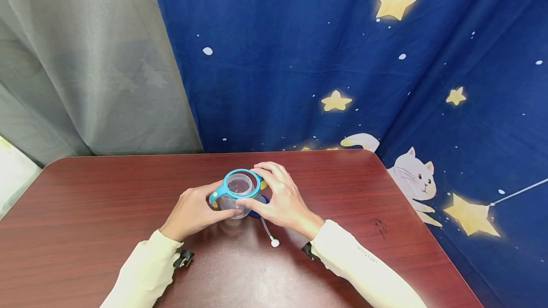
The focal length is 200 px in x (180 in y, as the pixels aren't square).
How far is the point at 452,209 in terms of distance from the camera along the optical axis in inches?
18.45

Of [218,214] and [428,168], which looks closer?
[218,214]

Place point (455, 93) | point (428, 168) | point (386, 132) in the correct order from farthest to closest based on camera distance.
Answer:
point (386, 132) > point (428, 168) > point (455, 93)

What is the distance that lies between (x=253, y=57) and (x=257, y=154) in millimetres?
335

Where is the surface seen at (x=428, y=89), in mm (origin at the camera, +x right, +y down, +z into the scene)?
(392, -186, 531)

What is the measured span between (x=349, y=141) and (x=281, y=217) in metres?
0.454

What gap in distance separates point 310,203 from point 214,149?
340mm

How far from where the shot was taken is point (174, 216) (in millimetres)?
352

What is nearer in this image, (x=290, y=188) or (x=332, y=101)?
(x=290, y=188)

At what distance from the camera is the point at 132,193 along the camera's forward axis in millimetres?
502

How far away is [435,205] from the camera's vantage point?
51.0cm

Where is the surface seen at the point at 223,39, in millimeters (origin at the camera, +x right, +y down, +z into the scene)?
(-107, -244, 389)

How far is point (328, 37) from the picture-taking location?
0.420 meters

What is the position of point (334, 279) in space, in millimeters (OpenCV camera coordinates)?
(116, 294, 426)

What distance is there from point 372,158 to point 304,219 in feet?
1.565

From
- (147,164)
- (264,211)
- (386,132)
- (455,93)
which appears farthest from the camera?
(386,132)

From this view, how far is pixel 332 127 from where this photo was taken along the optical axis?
633 mm

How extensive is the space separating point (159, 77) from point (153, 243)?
1.246 ft

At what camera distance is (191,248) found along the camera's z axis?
17.40 inches

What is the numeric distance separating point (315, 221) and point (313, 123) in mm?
349

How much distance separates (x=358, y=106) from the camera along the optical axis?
576 millimetres

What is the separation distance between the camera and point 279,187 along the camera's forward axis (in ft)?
1.141

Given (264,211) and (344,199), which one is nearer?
(264,211)
